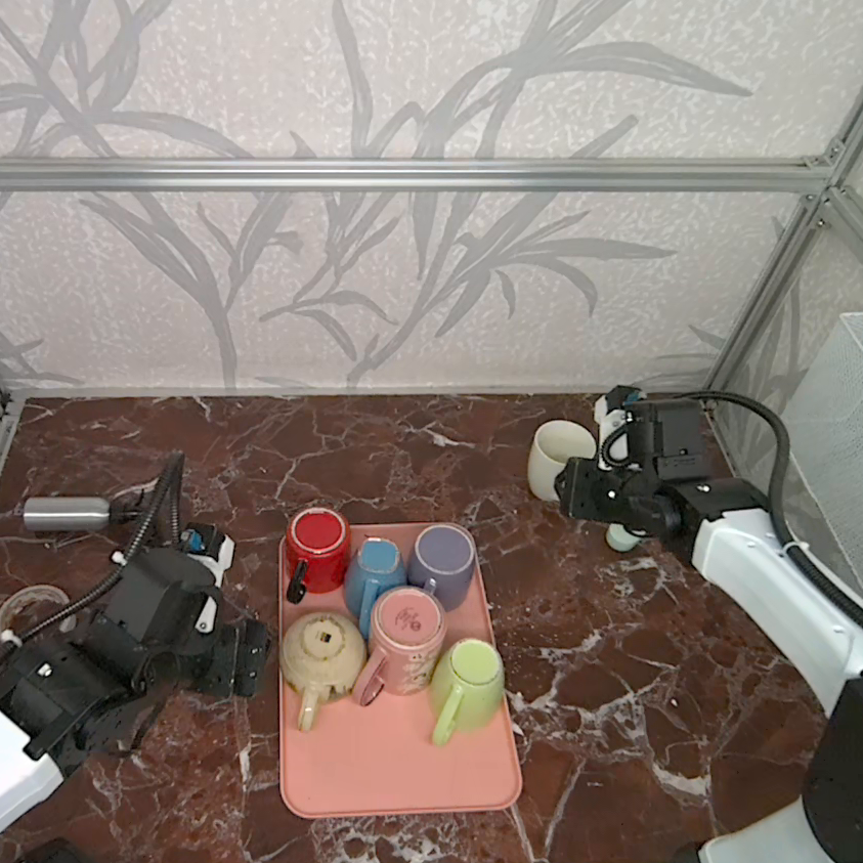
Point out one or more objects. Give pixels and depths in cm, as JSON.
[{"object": "pink mug", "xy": [407, 618], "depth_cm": 85.4}, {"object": "pink plastic tray", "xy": [471, 619], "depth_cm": 98.2}, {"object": "purple mug", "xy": [443, 553], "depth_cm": 94.6}, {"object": "blue mug", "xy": [377, 563], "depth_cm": 91.0}, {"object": "red mug", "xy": [317, 535], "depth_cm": 96.1}]
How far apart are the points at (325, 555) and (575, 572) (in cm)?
35.5
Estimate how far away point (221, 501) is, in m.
1.11
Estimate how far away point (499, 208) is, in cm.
103.6
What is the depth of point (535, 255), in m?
1.10
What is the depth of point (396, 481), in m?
1.13
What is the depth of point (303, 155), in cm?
97.1
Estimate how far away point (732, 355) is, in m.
1.20
